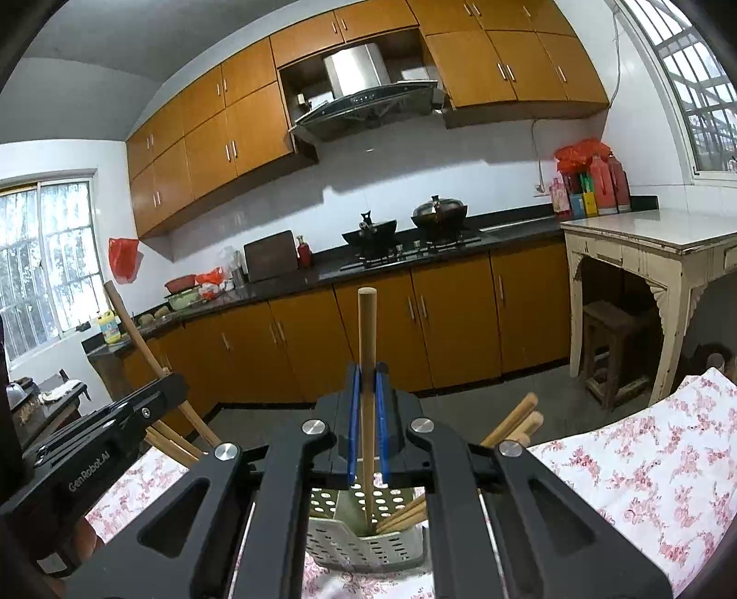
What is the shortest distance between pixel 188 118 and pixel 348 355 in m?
1.97

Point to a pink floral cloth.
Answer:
(645,461)

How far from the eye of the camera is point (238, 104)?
1344 mm

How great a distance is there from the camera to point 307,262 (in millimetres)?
1873

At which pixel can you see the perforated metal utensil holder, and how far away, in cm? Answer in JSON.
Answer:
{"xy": [364, 539], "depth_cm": 16.9}

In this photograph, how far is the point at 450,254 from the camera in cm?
122.1

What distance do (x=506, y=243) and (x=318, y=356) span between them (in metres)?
1.10

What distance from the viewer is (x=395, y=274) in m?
1.29

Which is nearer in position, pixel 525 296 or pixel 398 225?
pixel 525 296

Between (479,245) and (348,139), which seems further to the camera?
(348,139)

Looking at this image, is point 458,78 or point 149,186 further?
point 149,186

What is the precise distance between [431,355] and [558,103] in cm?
165.4

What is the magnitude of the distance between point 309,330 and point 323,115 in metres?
1.15

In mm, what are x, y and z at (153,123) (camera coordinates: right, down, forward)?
(-1730, -1422, 1454)

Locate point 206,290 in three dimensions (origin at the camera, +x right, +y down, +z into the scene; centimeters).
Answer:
(-125.2, -7.1, 195.3)

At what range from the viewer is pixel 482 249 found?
3.900 feet

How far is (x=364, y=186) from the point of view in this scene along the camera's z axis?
5.686 ft

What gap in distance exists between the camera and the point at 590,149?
1.17 meters

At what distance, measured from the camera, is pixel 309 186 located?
70.67 inches
